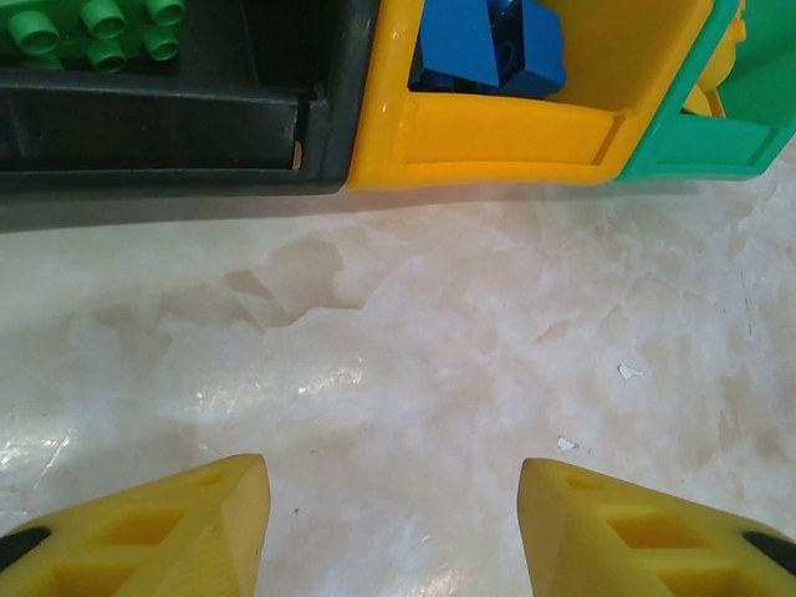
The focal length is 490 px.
In the wrist cam view, is the blue lego near <529, 40> up or down from where the gripper points, and by how much?
Answer:
up: 8.0 centimeters
Please say whether the orange bin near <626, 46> lies to the right of the robot's hand.
Answer:
yes
What's the sideways correction so the jaws line up with the blue lego near <529, 40>?
Answer:
right: 5.0 centimeters
Relative to the gripper, how far over to the left or right is the green lego near <54, 34>?
Answer:
left: 8.0 centimeters
Moving forward 7 centimeters along where it's aimed, does the hand stay short of the orange bin?
Answer:
yes
Along the line the hand is pointing, how far ahead of the fingertips does the blue lego near <529, 40> lie?
Answer:
about 13.8 centimeters
